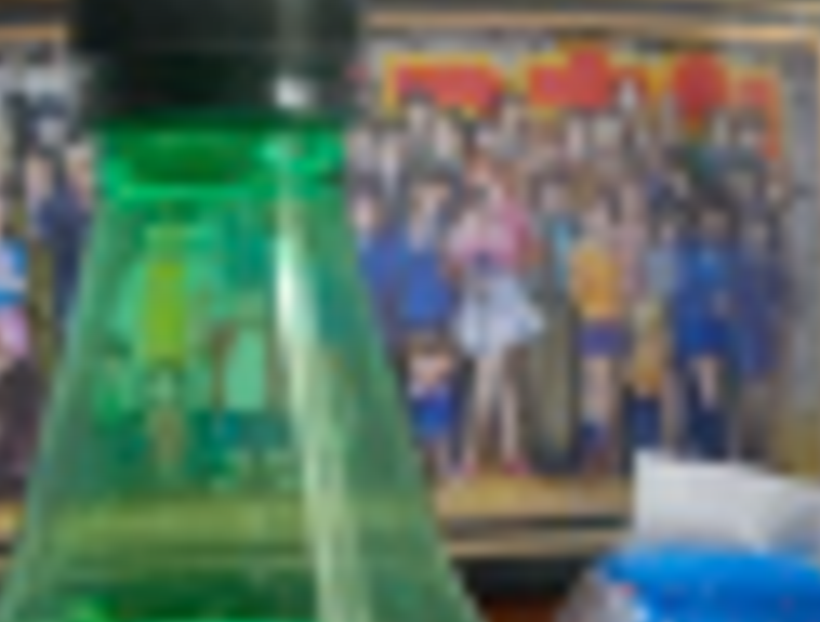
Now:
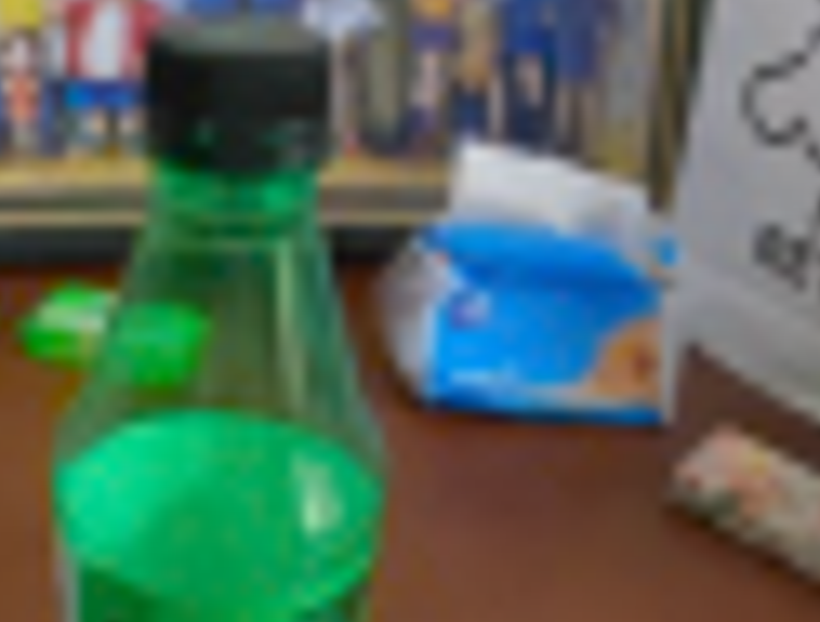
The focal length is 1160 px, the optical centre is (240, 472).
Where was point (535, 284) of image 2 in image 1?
[728, 609]
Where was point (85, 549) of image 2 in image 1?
moved
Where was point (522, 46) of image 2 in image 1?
[695, 342]
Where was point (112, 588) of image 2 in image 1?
moved
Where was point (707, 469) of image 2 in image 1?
out of view
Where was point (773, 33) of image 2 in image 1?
out of view
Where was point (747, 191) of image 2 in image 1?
out of view
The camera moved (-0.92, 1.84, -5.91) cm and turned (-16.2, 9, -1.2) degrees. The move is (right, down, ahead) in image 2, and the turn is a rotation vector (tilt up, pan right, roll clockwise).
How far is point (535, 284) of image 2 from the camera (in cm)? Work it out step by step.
Match in image 1: (728, 609)
Lens distortion: too large to triangulate
Depth by eye ≈ 54.0 cm
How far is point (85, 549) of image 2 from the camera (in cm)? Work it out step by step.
Match in image 1: it moved, so can't triangulate
Depth by eye ≈ 20.8 cm
